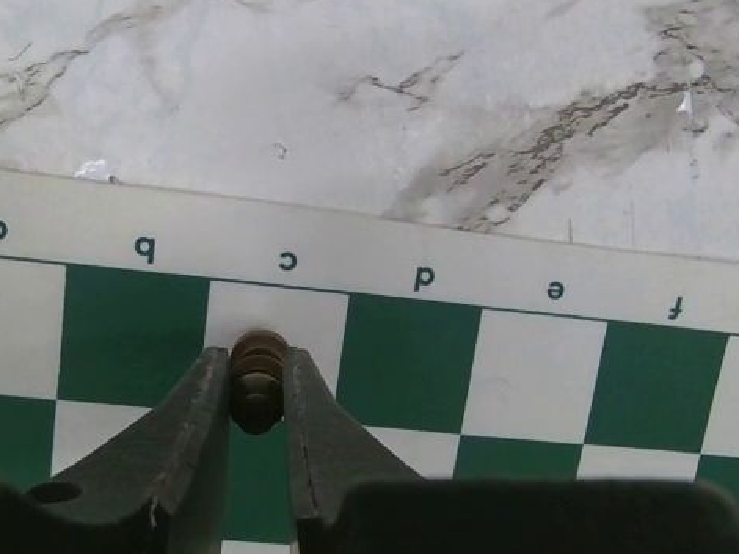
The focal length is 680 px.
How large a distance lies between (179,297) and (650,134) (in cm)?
13.5

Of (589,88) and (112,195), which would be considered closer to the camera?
(112,195)

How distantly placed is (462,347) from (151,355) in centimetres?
8.5

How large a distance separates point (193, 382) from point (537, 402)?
115 mm

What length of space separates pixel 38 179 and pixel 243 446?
89 millimetres

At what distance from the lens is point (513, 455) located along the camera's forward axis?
0.20 meters

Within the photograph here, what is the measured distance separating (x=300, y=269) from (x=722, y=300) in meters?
0.12

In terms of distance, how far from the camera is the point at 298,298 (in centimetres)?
18.1

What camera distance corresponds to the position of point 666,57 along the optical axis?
19.2 centimetres

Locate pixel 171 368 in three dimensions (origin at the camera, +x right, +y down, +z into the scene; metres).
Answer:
(-0.053, 0.024, 0.177)

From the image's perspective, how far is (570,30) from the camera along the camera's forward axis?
0.609 ft

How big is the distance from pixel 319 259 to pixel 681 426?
0.389 ft

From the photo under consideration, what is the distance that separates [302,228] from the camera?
0.585 feet

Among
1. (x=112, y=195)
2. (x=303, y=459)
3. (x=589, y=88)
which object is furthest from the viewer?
(x=589, y=88)

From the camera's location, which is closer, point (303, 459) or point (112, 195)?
point (303, 459)

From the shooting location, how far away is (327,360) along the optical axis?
0.18m

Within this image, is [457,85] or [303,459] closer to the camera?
[303,459]

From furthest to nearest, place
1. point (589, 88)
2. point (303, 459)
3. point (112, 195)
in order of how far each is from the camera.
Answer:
point (589, 88), point (112, 195), point (303, 459)

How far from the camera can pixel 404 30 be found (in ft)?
0.58

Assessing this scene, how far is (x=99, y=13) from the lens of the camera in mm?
161

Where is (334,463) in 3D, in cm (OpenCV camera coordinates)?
(-0.4, 2.3, 8.3)

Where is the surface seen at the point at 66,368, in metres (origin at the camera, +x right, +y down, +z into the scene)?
(-0.080, 0.024, 0.171)

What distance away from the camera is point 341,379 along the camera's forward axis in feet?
0.61
